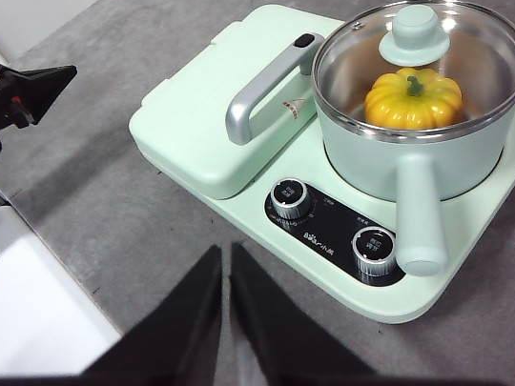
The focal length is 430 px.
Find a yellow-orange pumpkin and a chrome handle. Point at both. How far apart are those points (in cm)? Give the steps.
Yellow-orange pumpkin: pixel (414, 99), depth: about 36.8 cm
Chrome handle: pixel (264, 91), depth: about 40.5 cm
Difference in the image plane: about 12.4 cm
Depth difference = 40.5 - 36.8 = 3.7 cm
Total distance = sqrt(difference in the image plane^2 + depth difference^2) = sqrt(12.4^2 + 3.7^2) = 12.9 cm
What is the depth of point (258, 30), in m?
0.522
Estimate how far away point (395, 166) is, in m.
0.331
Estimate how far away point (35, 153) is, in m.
0.636
